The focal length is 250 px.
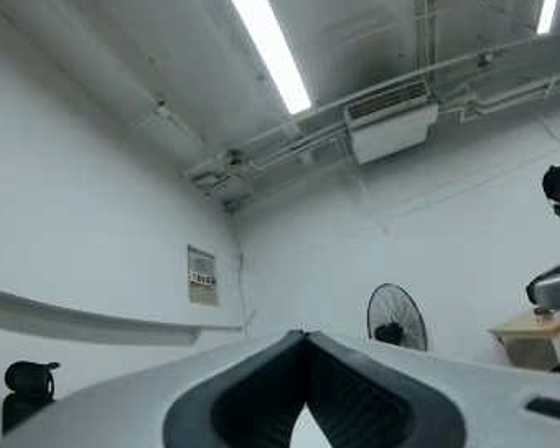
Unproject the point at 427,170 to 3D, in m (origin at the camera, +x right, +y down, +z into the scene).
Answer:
(1.691, -0.613, 2.539)

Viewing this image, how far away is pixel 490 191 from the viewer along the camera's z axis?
2168 millimetres

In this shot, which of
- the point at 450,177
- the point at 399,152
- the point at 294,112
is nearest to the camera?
the point at 294,112

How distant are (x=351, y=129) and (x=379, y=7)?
118.7cm

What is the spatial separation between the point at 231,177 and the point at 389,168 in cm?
186.0

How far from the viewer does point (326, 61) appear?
209.8 cm

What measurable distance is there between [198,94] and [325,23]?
1302 mm

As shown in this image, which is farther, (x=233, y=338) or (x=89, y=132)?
(x=233, y=338)

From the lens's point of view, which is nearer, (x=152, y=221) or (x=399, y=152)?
(x=152, y=221)

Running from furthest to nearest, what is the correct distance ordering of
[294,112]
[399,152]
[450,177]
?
1. [399,152]
2. [450,177]
3. [294,112]

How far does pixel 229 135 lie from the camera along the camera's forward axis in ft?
8.46

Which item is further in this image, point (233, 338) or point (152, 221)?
point (233, 338)

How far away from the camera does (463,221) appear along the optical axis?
2.21 meters

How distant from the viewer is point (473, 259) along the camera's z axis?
206.0 cm

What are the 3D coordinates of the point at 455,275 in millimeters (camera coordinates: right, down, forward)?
(1711, 530, 2089)

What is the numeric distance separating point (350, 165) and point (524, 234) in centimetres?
213.6

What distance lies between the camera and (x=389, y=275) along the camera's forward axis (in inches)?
92.72

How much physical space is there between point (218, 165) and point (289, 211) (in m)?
1.01

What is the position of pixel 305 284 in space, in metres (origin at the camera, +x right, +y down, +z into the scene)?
(0.273, 0.660, 2.672)

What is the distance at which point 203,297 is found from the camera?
2289 millimetres

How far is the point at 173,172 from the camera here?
246.8cm

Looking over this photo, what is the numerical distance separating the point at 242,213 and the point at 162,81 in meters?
1.88

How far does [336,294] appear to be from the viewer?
2507 millimetres
